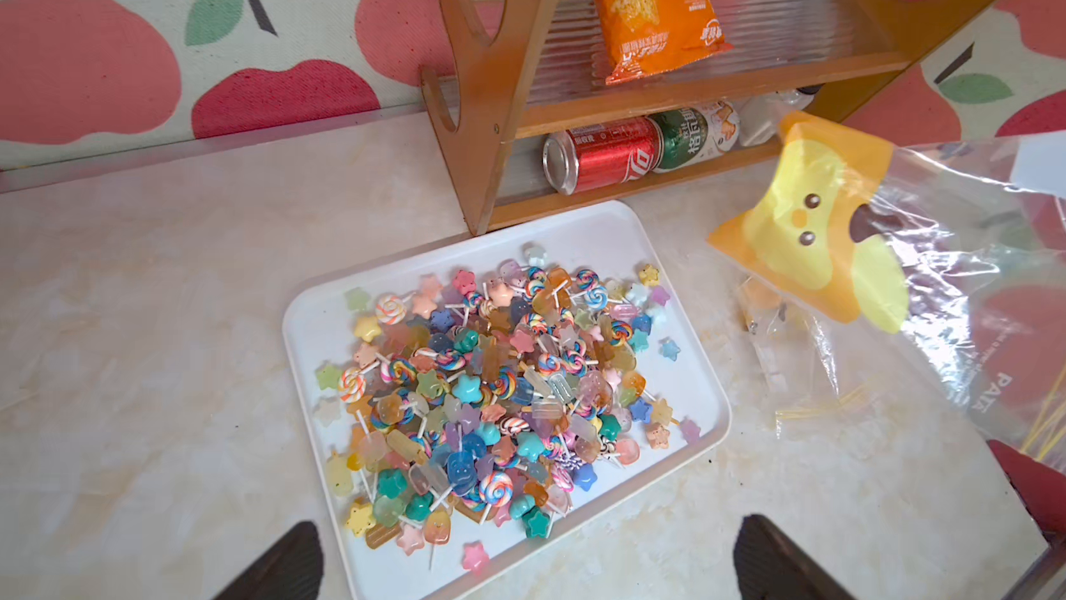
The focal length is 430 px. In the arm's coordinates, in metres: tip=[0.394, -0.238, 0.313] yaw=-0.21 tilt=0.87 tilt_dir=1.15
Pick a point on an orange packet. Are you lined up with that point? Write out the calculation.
Orange packet: pixel (647, 1)
Going straight down, the gripper lands at: (440, 496)
Error right in the image ≈ 0.123 m
Error up in the image ≈ 0.333 m
Image right, in the arm's axes = (cos(yaw), sin(yaw)) = (cos(-0.21), sin(-0.21)) = (0.978, -0.208)
Image up, in the arm's axes = (-sin(yaw), cos(yaw)) = (0.208, 0.978)
Move = error right · image right + error up · image up = 0.123 · (0.978, -0.208) + 0.333 · (0.208, 0.978) = (0.190, 0.300) m
New position = tip + move = (0.394, -0.238) + (0.190, 0.300) = (0.584, 0.062) m
Length of the move = √(0.190² + 0.300²) = 0.355 m
Lined up (within 0.02 m)? 0.355 ≥ 0.02, so no
